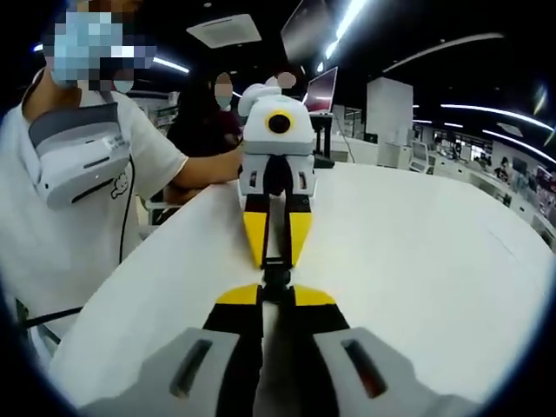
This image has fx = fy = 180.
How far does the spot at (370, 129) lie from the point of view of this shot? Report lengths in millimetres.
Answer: 4253 millimetres.
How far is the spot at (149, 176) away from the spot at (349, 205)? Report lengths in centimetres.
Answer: 40.6 centimetres.
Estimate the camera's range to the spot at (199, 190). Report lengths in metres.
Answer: 0.397 metres.
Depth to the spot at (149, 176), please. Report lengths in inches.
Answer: 12.9 inches.
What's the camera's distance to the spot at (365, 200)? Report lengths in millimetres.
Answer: 302 millimetres.
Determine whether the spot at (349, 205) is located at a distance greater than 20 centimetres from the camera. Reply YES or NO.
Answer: YES.
